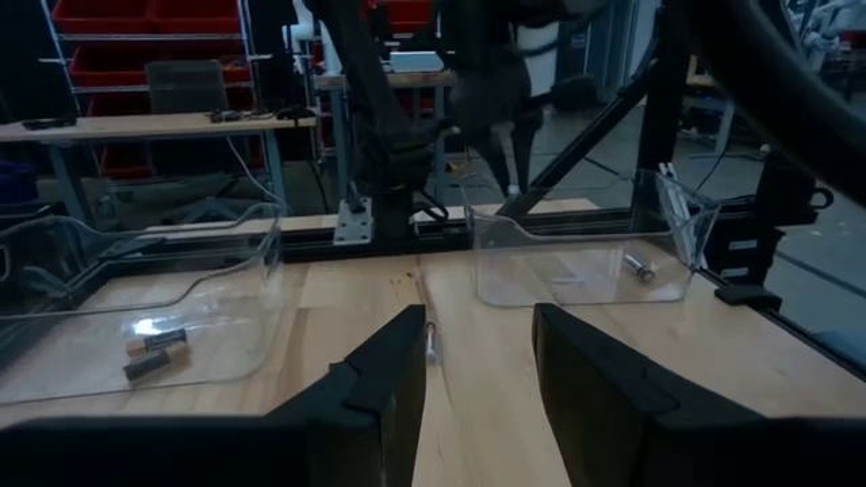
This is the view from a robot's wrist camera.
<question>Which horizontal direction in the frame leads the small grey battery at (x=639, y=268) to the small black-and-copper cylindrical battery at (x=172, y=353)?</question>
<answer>left</answer>
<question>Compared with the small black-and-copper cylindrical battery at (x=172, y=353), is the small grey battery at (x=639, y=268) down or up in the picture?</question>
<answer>up</answer>
